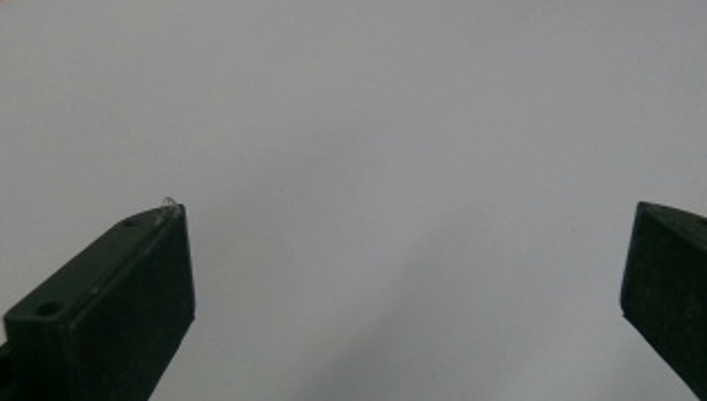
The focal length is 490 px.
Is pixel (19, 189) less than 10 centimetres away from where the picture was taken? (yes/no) no
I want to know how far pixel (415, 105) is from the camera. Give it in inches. 8.8 inches
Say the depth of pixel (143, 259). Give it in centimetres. 7.7 centimetres
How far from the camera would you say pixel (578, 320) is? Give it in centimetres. 15.9 centimetres
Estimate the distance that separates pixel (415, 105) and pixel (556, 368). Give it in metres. 0.124 metres
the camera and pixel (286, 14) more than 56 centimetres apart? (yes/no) no
